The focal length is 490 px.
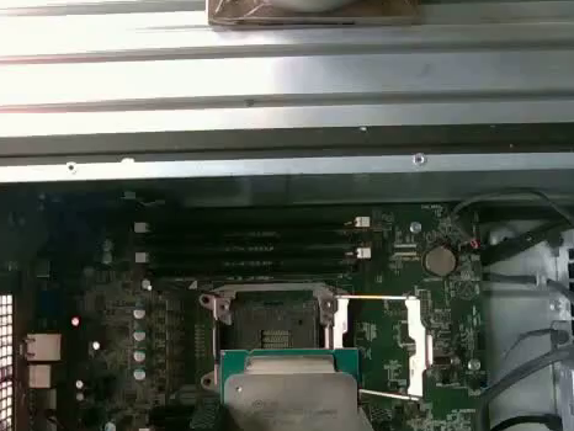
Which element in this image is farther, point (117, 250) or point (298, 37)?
point (298, 37)

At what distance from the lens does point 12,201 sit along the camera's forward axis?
0.244 metres

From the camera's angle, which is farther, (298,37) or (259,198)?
(298,37)

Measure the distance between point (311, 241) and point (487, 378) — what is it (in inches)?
6.18

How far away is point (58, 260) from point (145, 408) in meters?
0.118

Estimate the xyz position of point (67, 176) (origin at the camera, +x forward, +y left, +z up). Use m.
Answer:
(0.191, 0.088, 0.016)

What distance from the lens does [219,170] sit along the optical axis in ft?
0.633

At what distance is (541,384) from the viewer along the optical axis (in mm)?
344

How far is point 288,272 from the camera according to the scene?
336 millimetres

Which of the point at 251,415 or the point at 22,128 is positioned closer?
the point at 251,415

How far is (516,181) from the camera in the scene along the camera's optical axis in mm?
289

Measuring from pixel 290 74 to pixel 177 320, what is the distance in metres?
0.201

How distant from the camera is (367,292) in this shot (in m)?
0.337

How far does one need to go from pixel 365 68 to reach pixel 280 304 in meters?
0.190

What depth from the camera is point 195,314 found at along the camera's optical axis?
33.1 centimetres

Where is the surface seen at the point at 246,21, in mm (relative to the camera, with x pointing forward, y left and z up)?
(376, 31, 147)

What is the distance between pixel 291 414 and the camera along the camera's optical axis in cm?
15.3

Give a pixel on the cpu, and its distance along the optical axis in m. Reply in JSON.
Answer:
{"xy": [291, 430], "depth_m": 0.152}
